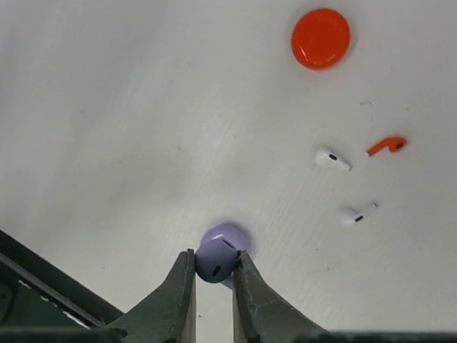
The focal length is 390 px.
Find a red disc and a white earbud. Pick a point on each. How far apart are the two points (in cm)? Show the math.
Red disc: pixel (322, 32), depth ≈ 32.2 cm
White earbud: pixel (351, 216), depth ≈ 35.0 cm
Gap in the image plane ≈ 15.7 cm
Depth gap = 35.0 − 32.2 = 2.8 cm
Straight-line distance = √(gap in the image plane² + depth gap²) = √(15.7² + 2.8²) = 15.9 cm
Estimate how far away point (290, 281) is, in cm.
37.5
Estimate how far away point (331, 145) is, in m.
0.347
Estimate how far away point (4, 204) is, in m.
0.455
